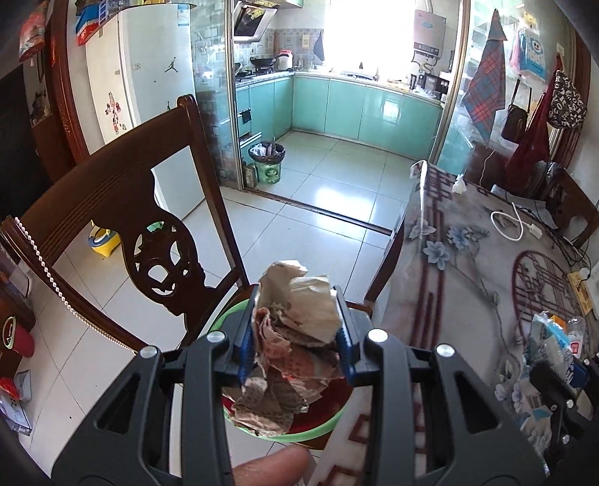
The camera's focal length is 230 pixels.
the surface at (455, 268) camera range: 34 cm.
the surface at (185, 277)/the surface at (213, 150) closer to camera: The surface at (185, 277).
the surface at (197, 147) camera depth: 41 cm.
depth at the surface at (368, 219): 157 cm.
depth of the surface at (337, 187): 182 cm.
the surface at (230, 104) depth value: 129 cm.
